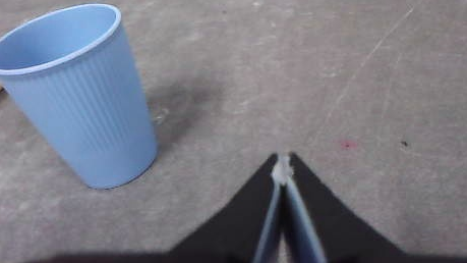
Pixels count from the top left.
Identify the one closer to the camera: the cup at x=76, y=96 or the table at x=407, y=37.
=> The cup is closer to the camera.
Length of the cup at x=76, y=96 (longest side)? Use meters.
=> I'd put the cup at x=76, y=96 at 0.120 m.
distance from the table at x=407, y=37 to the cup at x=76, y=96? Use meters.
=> That's roughly 0.264 m.
